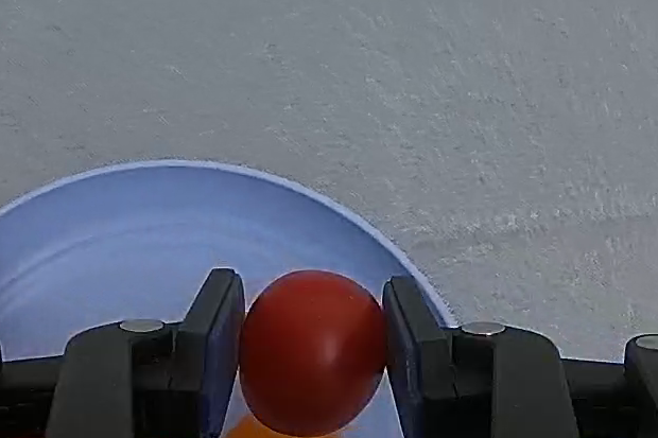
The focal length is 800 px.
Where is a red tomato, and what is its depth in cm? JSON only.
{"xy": [312, 346], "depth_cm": 12.7}
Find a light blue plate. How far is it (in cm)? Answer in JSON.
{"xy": [106, 245], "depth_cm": 26.3}
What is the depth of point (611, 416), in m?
0.086
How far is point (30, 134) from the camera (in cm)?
31.0
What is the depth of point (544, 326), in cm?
24.1
